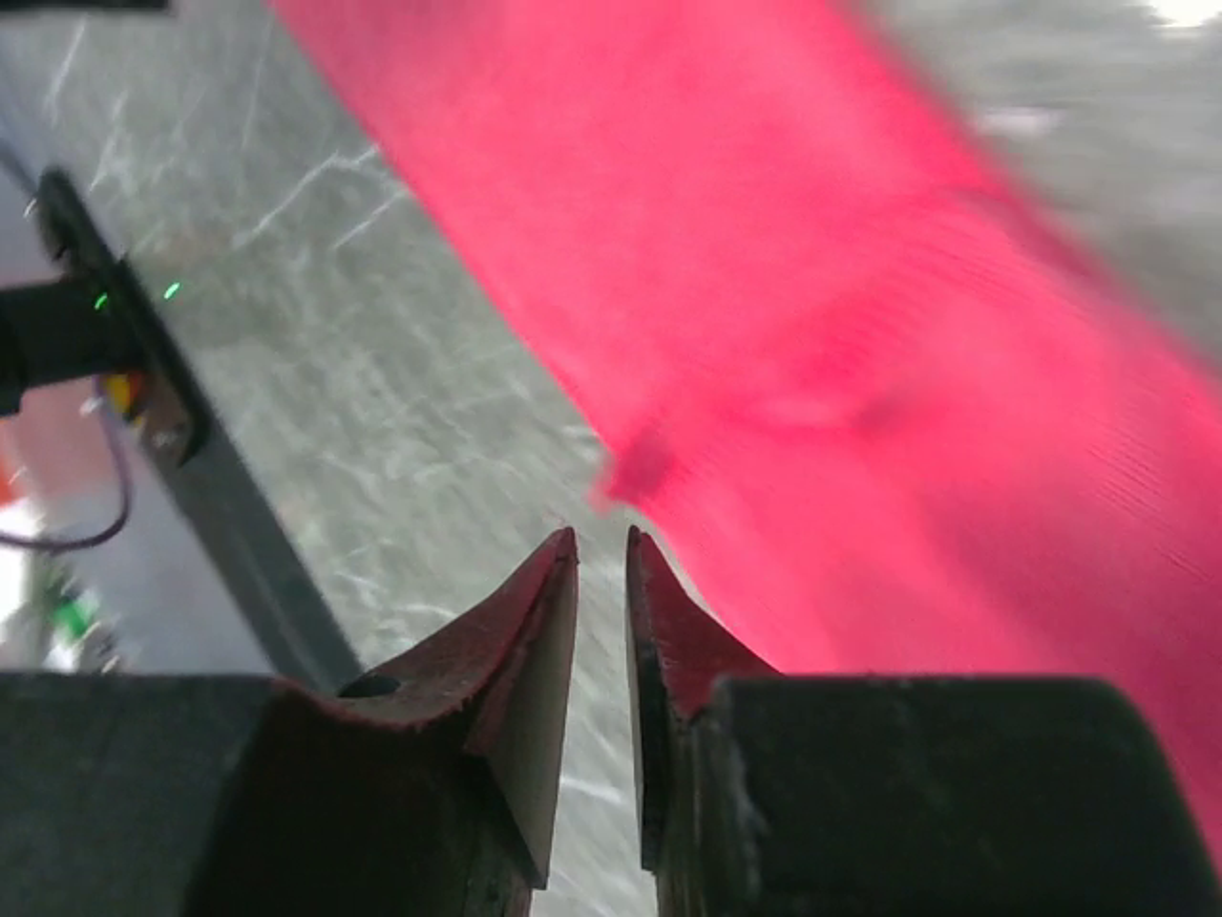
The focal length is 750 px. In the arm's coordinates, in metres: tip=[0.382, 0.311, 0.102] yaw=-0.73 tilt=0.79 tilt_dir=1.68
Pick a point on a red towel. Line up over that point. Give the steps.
Red towel: pixel (909, 444)
Spot straight below the gripper: (777, 438)
Gap right in the image ≈ 0.035 m
Gap up in the image ≈ 0.006 m
Image right, in the arm's axes = (cos(yaw), sin(yaw)) = (cos(-0.73), sin(-0.73)) = (0.745, -0.667)
Image up, in the arm's axes = (-sin(yaw), cos(yaw)) = (0.667, 0.745)
Move = gap right × image right + gap up × image up = 0.035 × (0.745, -0.667) + 0.006 × (0.667, 0.745) = (0.030, -0.019) m
Target = tip + move = (0.382, 0.311) + (0.030, -0.019) = (0.412, 0.292) m
Length of the move = √(0.030² + (-0.019)²) = 0.036 m
Lined up before the move (within 0.02 m)? 0.036 ≥ 0.02, so no
